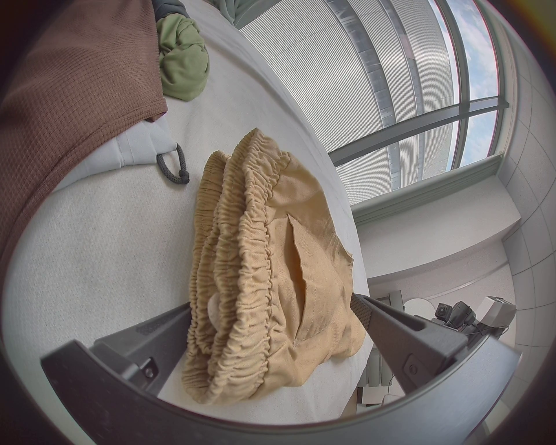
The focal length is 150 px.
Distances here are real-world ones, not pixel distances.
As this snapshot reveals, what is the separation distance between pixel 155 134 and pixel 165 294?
0.347 feet

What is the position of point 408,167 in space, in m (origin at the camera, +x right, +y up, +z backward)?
(1.437, 0.609, -1.257)

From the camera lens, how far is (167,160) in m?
0.090

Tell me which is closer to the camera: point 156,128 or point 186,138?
point 156,128

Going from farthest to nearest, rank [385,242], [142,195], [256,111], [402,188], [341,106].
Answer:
1. [385,242]
2. [402,188]
3. [341,106]
4. [256,111]
5. [142,195]

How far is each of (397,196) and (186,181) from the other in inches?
80.39

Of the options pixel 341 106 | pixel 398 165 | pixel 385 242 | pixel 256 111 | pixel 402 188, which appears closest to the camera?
pixel 256 111

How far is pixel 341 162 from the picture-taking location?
130.2 centimetres

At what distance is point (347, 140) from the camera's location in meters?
1.209

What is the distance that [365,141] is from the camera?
1.164m

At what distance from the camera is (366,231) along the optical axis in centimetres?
191.1

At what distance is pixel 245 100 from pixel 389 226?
220.2 centimetres

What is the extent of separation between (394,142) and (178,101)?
5.240 feet

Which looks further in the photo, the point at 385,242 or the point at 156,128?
the point at 385,242

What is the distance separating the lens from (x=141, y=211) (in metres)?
0.070

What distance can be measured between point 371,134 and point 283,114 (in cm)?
124.1

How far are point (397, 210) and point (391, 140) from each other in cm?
102.4

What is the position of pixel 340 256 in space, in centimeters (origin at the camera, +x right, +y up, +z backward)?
(15.4, -8.3, -34.4)

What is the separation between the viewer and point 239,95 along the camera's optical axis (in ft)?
0.668

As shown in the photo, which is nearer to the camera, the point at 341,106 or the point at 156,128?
the point at 156,128

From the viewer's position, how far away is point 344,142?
123.5 cm

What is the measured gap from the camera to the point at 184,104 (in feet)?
0.368

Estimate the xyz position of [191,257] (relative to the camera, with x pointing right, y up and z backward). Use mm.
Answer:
(-56, -23, -89)
